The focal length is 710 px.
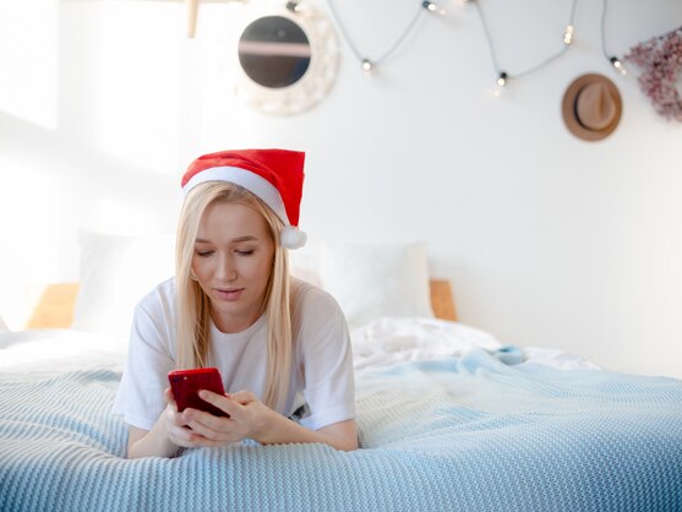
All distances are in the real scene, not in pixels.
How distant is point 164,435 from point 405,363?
1140 mm

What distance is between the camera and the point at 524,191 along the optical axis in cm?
367

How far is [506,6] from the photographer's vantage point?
3.63 m

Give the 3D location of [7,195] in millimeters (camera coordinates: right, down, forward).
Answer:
(-1532, -279, 3238)

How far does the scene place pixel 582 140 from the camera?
3.72 m

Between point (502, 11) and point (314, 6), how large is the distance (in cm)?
98

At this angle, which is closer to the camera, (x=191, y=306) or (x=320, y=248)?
(x=191, y=306)

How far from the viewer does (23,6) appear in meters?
3.23

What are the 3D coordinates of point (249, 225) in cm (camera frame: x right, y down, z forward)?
(-16, -5, 125)

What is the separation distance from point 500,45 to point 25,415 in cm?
306

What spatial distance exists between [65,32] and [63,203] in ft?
2.62

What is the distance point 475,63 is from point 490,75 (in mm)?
98

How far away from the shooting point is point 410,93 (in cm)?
357

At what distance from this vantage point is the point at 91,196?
3319 mm

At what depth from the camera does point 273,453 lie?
1.04 metres

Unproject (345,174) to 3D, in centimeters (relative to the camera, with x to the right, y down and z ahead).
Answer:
(2, -41, 353)

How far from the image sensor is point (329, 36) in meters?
3.47

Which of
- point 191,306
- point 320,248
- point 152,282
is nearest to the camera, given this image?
point 191,306

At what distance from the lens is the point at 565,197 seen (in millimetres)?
3708

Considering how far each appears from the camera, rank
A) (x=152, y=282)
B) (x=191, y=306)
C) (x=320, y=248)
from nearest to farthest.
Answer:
(x=191, y=306), (x=152, y=282), (x=320, y=248)

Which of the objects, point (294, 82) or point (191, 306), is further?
point (294, 82)

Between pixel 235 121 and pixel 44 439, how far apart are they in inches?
97.9

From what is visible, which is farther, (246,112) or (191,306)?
(246,112)
